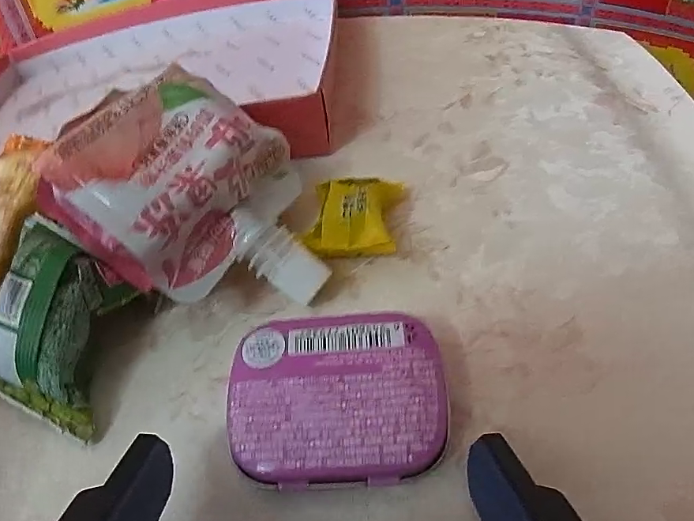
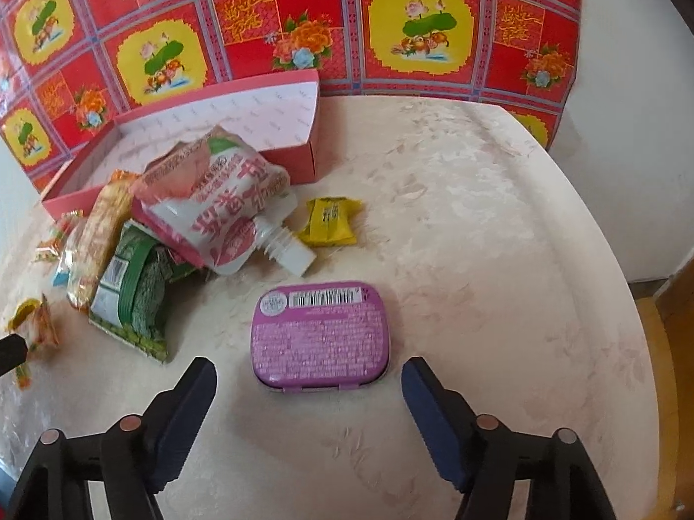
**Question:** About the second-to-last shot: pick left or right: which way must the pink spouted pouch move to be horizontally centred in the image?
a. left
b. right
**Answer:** b.

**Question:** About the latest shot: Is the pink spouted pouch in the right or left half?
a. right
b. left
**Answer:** b.

